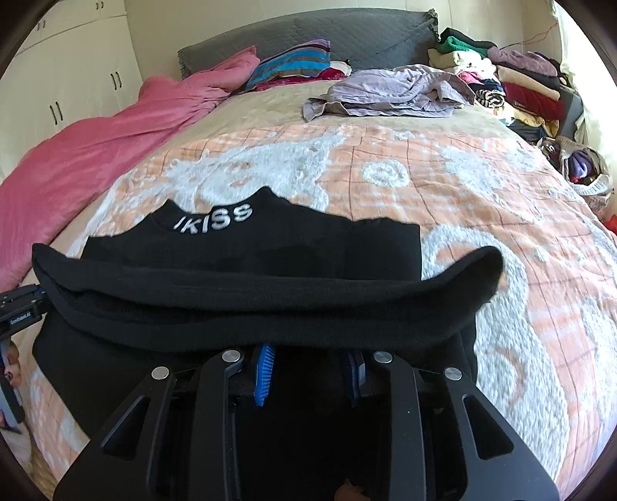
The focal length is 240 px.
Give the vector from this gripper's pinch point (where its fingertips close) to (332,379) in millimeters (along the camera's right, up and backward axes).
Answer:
(13, -30, 18)

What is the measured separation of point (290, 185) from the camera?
0.277 metres

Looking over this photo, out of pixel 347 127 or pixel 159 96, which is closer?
pixel 347 127

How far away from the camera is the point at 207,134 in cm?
59.7

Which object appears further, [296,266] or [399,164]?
[399,164]

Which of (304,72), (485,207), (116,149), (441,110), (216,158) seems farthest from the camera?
(304,72)

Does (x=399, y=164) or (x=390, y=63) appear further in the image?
(x=390, y=63)

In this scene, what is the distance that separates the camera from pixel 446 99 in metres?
0.446

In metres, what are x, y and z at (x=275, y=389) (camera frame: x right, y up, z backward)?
(-0.017, -0.074, -0.112)

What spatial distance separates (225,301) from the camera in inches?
4.24

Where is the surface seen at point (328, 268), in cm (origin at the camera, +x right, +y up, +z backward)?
(1.5, -1.0, -15.8)

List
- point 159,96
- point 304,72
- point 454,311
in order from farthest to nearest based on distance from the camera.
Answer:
point 304,72
point 159,96
point 454,311

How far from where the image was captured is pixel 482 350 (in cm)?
11.2

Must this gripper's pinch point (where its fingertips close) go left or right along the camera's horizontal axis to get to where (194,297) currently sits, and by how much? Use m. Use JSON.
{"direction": "left", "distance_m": 0.059}

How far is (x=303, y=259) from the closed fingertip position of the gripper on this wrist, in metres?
0.050

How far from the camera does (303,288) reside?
10.7 centimetres

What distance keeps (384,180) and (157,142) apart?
2.753 feet

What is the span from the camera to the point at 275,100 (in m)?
0.815

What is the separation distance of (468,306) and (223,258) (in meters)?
0.180

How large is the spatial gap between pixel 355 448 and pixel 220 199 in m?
0.287

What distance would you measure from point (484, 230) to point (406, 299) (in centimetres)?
14.9

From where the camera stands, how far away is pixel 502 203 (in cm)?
19.8

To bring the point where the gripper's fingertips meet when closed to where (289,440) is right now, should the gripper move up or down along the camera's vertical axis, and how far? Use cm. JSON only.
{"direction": "down", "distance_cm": 6.0}

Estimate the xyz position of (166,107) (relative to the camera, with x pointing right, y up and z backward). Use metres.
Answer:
(-0.587, 0.608, -0.720)

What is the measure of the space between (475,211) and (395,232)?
4.58 inches

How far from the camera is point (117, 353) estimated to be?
0.120 m

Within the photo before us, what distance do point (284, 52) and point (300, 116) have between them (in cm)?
120.7
